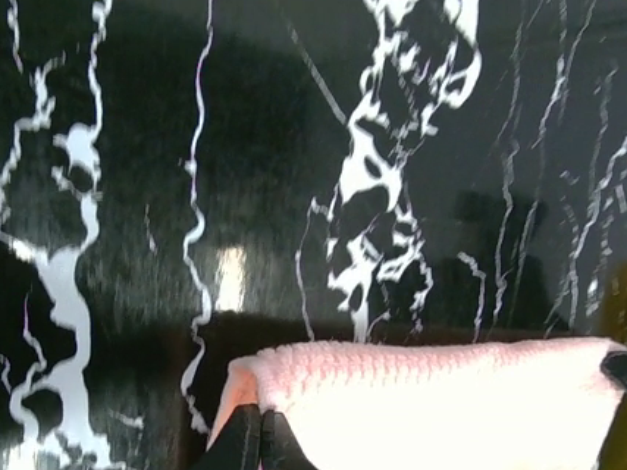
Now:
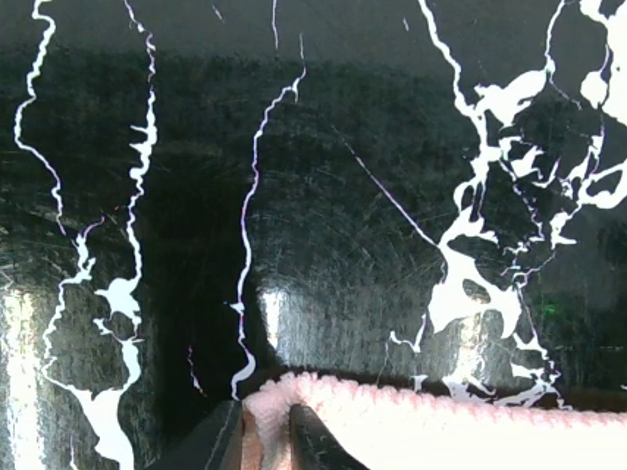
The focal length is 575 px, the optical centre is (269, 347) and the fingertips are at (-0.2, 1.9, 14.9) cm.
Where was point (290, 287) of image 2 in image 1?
[236, 149]
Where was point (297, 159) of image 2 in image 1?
[245, 23]
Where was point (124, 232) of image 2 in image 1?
[85, 76]
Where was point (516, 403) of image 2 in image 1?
[393, 268]
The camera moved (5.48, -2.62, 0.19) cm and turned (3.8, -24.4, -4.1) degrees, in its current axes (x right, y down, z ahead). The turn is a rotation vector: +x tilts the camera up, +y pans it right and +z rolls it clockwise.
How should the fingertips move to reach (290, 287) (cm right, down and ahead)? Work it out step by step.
Match in image 1: (236, 149)
Lens distortion: small
Corrected for the turn = (236, 149) rotated by (-3.8, 24.4, 4.1) degrees = (503, 185)
Parallax in x = 503 - 290 = 213 px
Pixels from centre = 503 - 269 = 234 px
Depth = (focal length × move right - pixels from centre × move ahead) / parallax = (575 × 5.48 - 234 × 0.19) / 213 = (3151 - 44.46) / 213 = 3106.54 / 213 = 14.6 cm
Right of the camera = (x - centre x) × depth / focal length = (290 - 269) × 14.6 / 575 = 0.5 cm
Down from the camera = (y - centre y) × depth / focal length = (287 - 347) × 14.6 / 575 = -1.5 cm
Offset = (right, down, depth) - fingertips = (0.5, -1.5, 14.6) - (-0.2, 1.9, 14.9) = (0.7, -3.4, -0.3) cm
Between the fingers? no
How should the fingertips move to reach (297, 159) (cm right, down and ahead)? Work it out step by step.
Match in image 1: (245, 23)
Lens distortion: small
Corrected for the turn = (245, 23) rotated by (-3.8, 24.4, 4.1) degrees = (522, 55)
Parallax in x = 522 - 297 = 225 px
Pixels from centre = 522 - 269 = 253 px
Depth = (focal length × move right - pixels from centre × move ahead) / parallax = (575 × 5.48 - 253 × 0.19) / 225 = (3151 - 48.07) / 225 = 3102.93 / 225 = 13.8 cm
Right of the camera = (x - centre x) × depth / focal length = (297 - 269) × 13.8 / 575 = 0.7 cm
Down from the camera = (y - centre y) × depth / focal length = (159 - 347) × 13.8 / 575 = -4.5 cm
Offset = (right, down, depth) - fingertips = (0.7, -4.5, 13.8) - (-0.2, 1.9, 14.9) = (0.9, -6.4, -1.1) cm
Between the fingers? no
